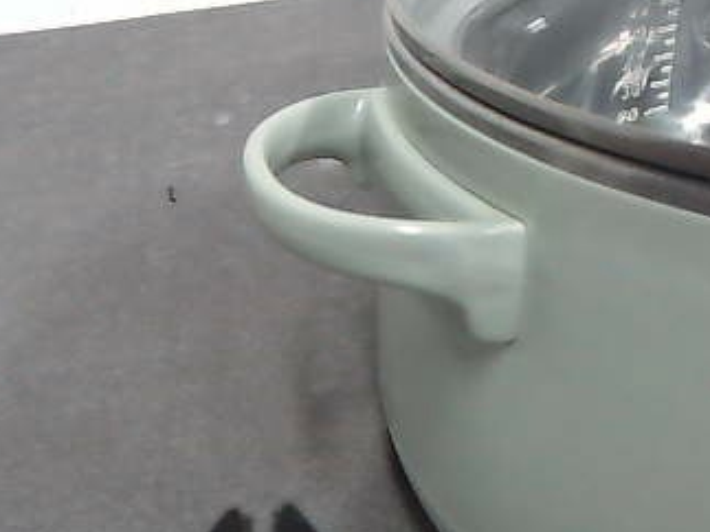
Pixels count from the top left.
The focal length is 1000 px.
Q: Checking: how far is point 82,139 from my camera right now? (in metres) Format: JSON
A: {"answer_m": 0.540}
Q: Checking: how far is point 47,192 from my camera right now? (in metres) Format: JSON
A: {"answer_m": 0.487}
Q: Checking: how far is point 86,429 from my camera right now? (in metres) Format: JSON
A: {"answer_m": 0.330}
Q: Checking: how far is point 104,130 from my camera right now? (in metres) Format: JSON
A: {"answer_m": 0.551}
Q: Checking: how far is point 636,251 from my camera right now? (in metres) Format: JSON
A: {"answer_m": 0.160}
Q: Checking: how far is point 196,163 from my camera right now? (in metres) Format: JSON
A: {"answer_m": 0.503}
